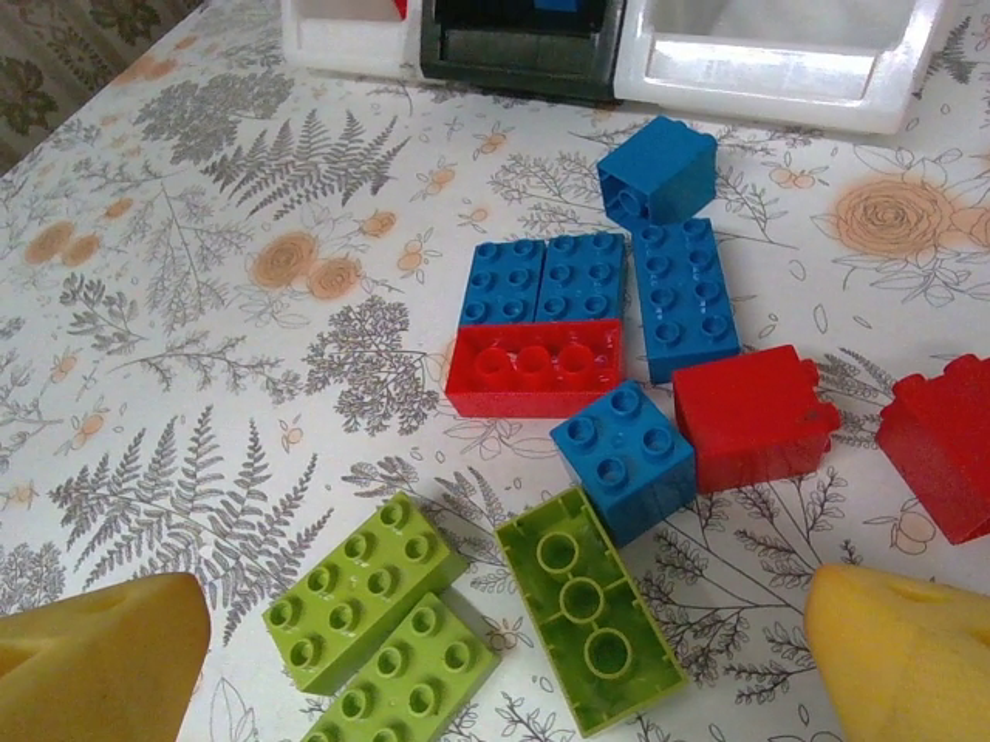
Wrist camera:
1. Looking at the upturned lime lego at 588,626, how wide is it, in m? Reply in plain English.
Side to side, the width of the upturned lime lego at 588,626 is about 0.032 meters.
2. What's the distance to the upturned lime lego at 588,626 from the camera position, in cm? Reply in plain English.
From the viewpoint of this photo, the upturned lime lego at 588,626 is 17.4 centimeters away.
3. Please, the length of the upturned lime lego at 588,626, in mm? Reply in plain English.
The estimated length of the upturned lime lego at 588,626 is 64 millimeters.
